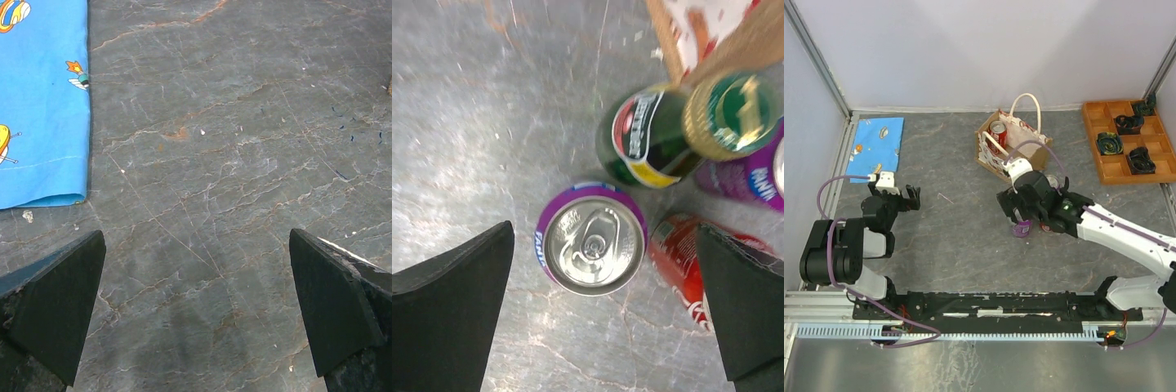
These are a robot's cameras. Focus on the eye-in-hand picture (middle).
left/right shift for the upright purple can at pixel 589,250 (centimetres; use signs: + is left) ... 0.7
